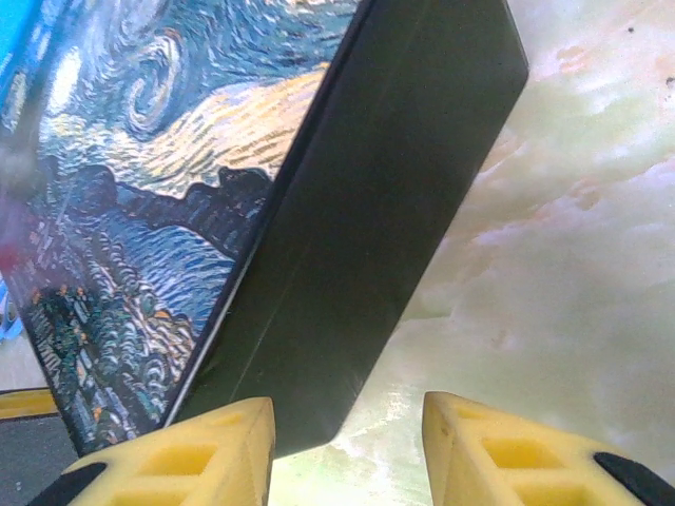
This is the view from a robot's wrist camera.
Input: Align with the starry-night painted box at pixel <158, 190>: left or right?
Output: Should be left.
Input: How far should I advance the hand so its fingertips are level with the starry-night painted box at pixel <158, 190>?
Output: 4.2 centimetres.
